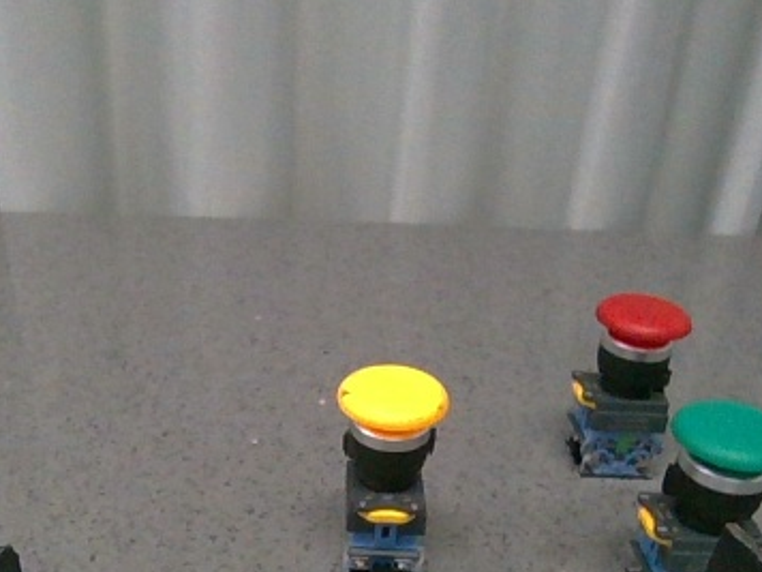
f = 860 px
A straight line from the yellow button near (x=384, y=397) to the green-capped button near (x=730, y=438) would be 11.1cm long.
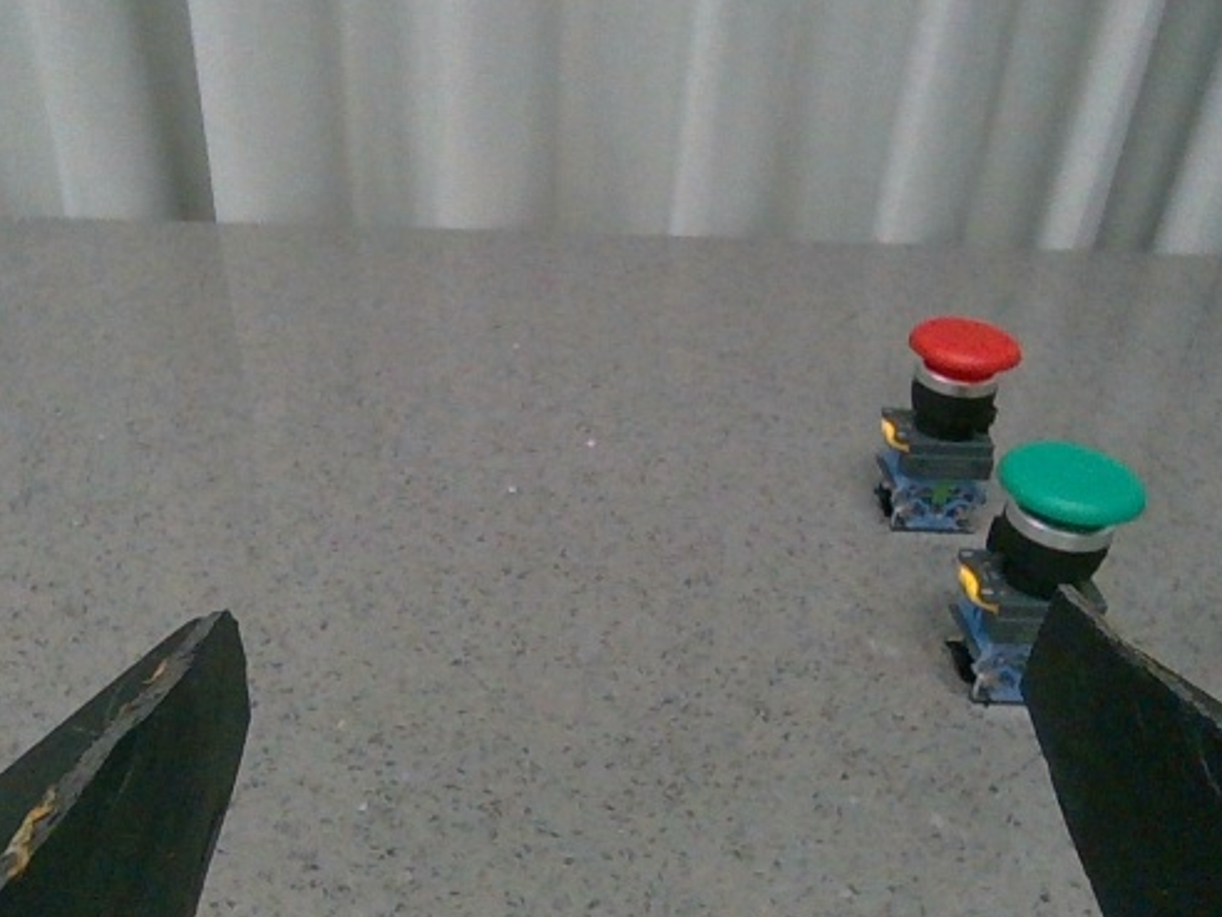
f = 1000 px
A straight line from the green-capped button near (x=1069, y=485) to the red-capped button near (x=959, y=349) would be 8.9cm long.
